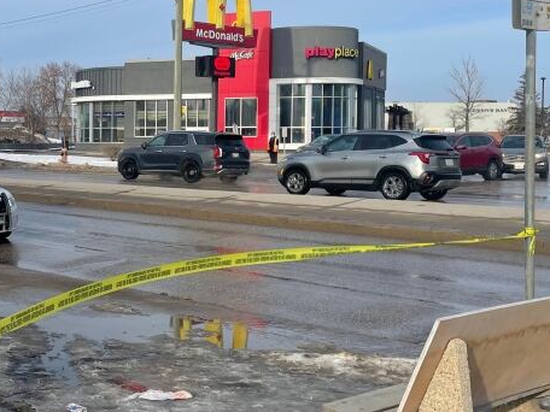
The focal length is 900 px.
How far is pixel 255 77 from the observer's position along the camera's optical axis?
57.0 meters

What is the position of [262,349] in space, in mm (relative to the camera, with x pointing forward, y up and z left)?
(7645, -1224, 110)

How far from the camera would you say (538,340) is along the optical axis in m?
5.10

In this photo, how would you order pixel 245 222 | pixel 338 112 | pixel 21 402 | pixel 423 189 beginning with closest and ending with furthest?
pixel 21 402 → pixel 245 222 → pixel 423 189 → pixel 338 112

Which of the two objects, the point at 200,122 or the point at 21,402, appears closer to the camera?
the point at 21,402

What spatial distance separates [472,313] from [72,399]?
296 cm

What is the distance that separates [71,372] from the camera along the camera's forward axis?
6759 mm

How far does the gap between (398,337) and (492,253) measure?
6.27m

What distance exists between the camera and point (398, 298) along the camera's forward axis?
10364 millimetres

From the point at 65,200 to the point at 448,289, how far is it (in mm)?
13083

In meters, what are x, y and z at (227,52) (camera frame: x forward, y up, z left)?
(58.53, 10.10, 3.12)

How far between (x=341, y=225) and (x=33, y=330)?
902cm

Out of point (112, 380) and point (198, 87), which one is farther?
point (198, 87)

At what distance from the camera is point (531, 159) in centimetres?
717

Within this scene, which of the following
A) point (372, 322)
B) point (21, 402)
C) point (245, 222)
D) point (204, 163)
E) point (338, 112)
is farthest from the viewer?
point (338, 112)

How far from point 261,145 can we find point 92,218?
3979cm

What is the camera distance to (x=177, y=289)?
1063 cm

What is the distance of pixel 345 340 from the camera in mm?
8216

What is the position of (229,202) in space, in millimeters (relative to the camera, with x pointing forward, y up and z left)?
(20359, 69, 1030)

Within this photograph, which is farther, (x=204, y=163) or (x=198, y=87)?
(x=198, y=87)

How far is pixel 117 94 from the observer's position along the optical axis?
6222cm

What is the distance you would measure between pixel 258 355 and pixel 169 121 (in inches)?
2120

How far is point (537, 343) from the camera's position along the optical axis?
5115 millimetres
